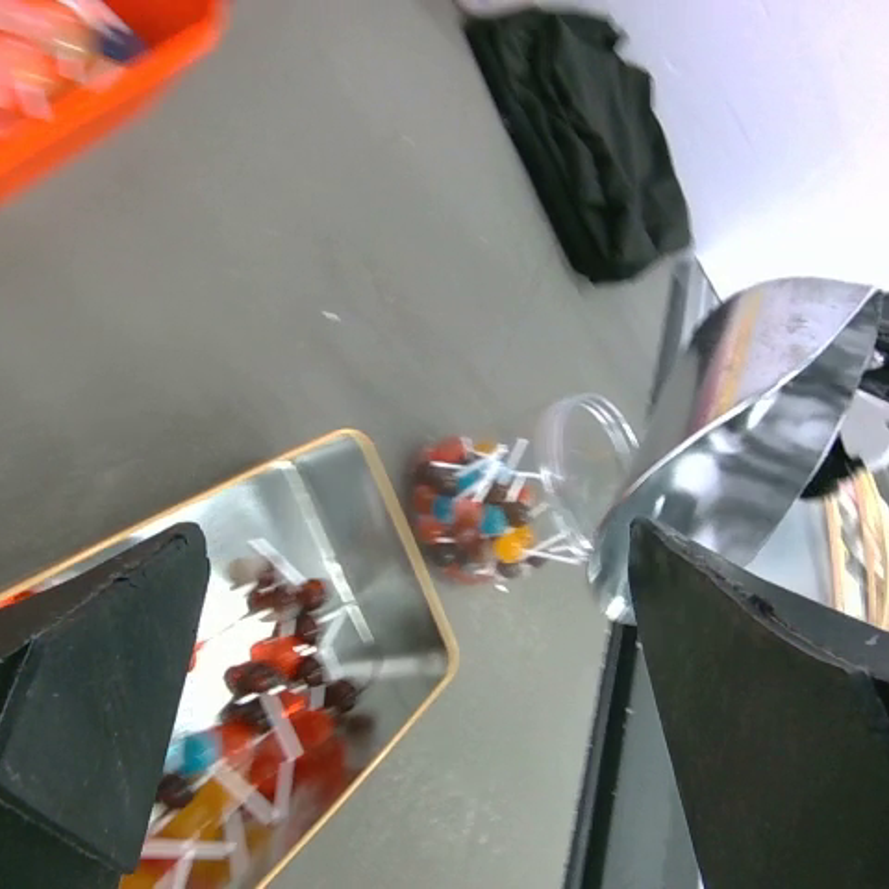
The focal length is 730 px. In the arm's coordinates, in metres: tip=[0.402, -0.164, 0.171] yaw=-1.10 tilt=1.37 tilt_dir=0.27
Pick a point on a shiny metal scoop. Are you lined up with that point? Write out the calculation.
Shiny metal scoop: pixel (736, 454)
Where the gripper would land if it went straight down: (100, 628)
Gap right in the picture ≈ 0.065 m
Gap up in the picture ≈ 0.025 m
Picture right, in the arm's axes = (cos(yaw), sin(yaw)) = (cos(-1.10), sin(-1.10)) = (0.454, -0.891)
Picture up, in the arm's axes = (-sin(yaw), cos(yaw)) = (0.891, 0.454)
Move = gap right * picture right + gap up * picture up = 0.065 * (0.454, -0.891) + 0.025 * (0.891, 0.454) = (0.052, -0.047) m
Target = tip + move = (0.402, -0.164) + (0.052, -0.047) = (0.454, -0.211) m
Distance to move = sqrt(0.052^2 + (-0.047)^2) = 0.070 m
Lined up (within 0.02 m)? 0.070 >= 0.02, so no
